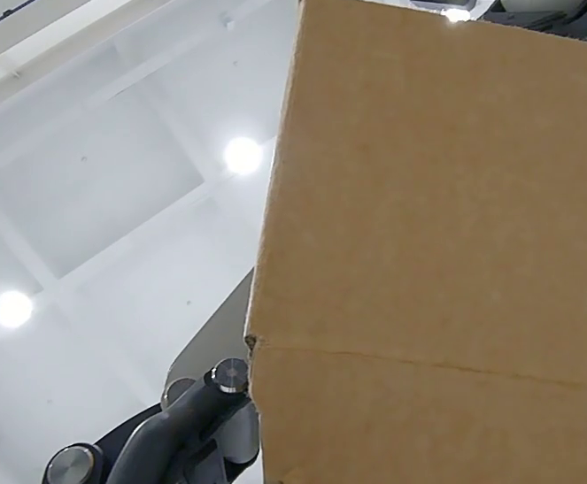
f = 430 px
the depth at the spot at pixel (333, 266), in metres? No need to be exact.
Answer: The depth is 0.07 metres.
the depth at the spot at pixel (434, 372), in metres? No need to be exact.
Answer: The depth is 0.06 metres.
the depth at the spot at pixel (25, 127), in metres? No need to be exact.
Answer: The depth is 3.15 metres.
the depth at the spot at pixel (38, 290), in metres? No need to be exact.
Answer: The depth is 3.41 metres.
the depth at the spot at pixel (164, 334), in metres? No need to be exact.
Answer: The depth is 3.69 metres.
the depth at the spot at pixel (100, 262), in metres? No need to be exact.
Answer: The depth is 3.45 metres.
